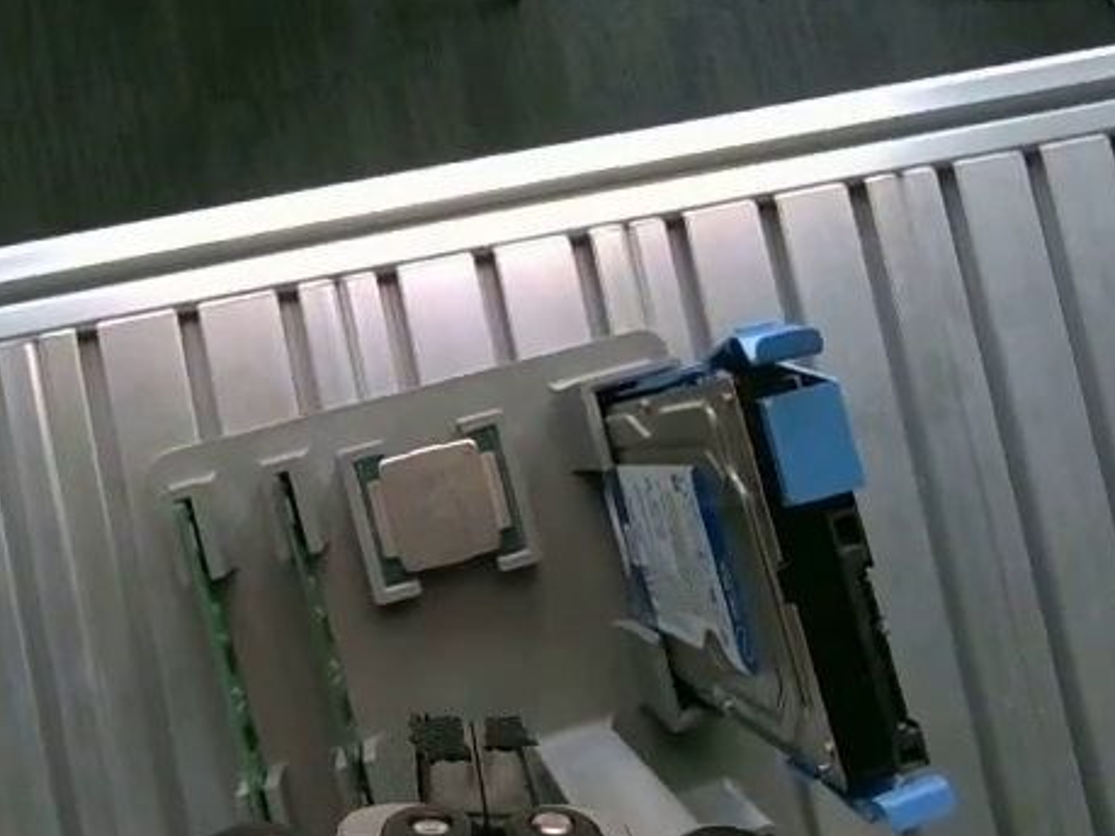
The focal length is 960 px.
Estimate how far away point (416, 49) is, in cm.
127.3
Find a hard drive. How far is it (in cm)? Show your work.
Position in the image: (734, 472)
Edges: (700, 365), (811, 776)
Apparent size = √((811 − 700)² + (776 − 365)²) = 426 px
True size ≈ 10.7 cm
Depth = focal length × true size ÷ apparent size = 960 × 10.7 ÷ 426 = 24.1 cm
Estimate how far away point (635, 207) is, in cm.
39.2
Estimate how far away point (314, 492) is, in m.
0.364
